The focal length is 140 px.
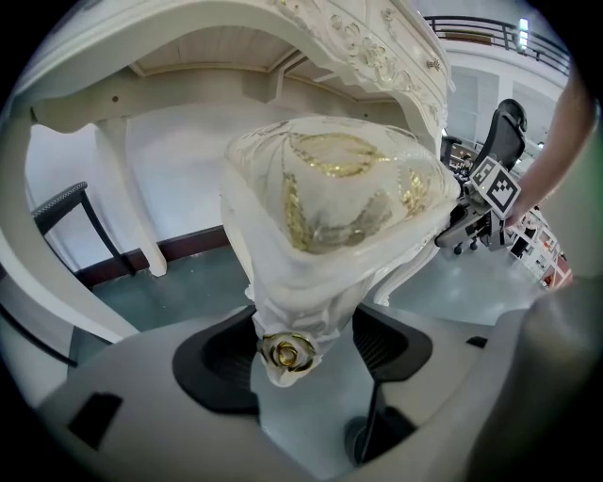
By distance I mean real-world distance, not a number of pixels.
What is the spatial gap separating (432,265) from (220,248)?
1.061 meters

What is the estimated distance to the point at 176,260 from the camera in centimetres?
47.2

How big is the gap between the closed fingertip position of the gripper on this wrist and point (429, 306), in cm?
61.2

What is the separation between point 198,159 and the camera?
363 mm

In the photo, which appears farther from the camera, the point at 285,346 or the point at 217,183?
the point at 217,183

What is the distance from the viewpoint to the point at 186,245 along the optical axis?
47.1 cm

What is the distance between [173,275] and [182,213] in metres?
0.237

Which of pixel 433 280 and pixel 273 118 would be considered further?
pixel 433 280

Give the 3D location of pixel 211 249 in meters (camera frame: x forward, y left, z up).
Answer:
(0.545, 0.397, -0.035)

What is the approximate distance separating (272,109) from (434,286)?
0.976m

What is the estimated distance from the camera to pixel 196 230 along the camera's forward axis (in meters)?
0.479

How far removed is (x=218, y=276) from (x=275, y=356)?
49.4cm

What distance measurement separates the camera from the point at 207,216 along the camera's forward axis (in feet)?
1.584

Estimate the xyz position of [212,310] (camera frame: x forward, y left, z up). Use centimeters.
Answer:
(36.1, 27.7, -20.9)

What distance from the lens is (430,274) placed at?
560mm

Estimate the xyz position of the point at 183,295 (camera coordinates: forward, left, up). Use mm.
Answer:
(374, 405, -182)

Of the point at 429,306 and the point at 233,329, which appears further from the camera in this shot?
the point at 429,306

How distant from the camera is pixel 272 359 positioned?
6.4 cm

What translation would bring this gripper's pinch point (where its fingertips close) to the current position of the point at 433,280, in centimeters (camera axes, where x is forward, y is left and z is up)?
(42.3, -61.0, -13.5)

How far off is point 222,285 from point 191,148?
46.3cm

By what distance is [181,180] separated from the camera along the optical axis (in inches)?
14.32

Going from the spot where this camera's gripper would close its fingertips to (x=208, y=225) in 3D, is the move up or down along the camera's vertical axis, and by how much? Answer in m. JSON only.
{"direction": "up", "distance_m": 0.115}

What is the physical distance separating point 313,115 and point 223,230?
0.588m

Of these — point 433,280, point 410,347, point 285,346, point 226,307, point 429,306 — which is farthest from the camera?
point 433,280

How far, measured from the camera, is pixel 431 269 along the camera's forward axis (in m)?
0.586

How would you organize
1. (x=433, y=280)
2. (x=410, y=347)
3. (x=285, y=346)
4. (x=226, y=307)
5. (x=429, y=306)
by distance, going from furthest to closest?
(x=433, y=280) → (x=429, y=306) → (x=226, y=307) → (x=285, y=346) → (x=410, y=347)

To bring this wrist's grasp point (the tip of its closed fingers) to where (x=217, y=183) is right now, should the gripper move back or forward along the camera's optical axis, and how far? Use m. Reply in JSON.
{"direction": "forward", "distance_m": 0.332}
